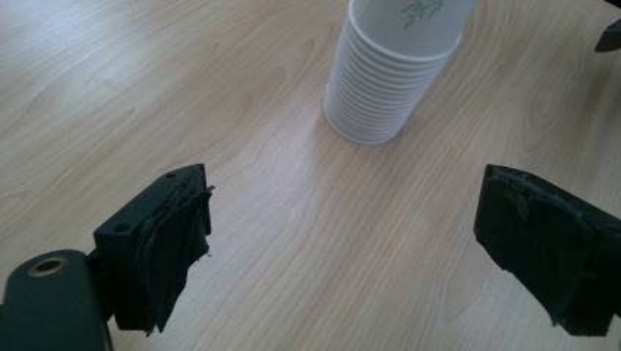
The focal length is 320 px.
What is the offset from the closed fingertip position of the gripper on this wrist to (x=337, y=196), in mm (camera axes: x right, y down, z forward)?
(11, 14, 132)

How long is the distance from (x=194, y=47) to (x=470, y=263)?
295mm

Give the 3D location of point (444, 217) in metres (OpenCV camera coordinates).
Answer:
(0.104, 0.032, 0.247)

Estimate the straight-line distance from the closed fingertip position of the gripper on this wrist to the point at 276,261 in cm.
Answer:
12.3

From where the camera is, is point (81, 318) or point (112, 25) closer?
point (81, 318)

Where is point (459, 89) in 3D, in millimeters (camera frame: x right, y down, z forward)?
(145, -84, 309)

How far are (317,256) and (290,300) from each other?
3.4cm

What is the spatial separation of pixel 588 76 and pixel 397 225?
0.295 metres

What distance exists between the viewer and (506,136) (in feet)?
0.954

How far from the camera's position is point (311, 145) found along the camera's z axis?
26.0 cm

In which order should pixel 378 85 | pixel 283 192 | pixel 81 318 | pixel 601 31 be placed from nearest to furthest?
1. pixel 81 318
2. pixel 378 85
3. pixel 283 192
4. pixel 601 31

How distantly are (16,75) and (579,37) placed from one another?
0.569 metres

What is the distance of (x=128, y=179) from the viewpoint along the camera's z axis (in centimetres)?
22.8

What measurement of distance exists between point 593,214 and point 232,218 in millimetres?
198

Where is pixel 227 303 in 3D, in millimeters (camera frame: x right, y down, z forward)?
(-52, 81, 201)

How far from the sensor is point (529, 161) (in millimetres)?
281

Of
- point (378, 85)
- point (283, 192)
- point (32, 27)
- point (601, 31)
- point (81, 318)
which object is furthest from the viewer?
point (601, 31)

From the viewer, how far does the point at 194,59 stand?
0.931ft

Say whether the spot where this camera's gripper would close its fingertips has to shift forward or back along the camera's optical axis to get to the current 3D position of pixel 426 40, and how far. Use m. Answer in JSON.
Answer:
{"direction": "forward", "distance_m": 0.063}

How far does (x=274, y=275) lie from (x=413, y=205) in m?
0.119

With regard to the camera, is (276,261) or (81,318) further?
(276,261)

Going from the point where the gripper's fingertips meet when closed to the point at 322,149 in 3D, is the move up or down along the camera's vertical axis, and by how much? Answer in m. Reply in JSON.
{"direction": "up", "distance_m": 0.023}

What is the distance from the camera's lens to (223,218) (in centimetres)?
22.4

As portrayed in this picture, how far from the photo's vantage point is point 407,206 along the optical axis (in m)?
0.247

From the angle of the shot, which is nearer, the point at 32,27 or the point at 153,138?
the point at 153,138

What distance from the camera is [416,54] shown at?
0.596ft

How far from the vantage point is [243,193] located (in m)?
0.234
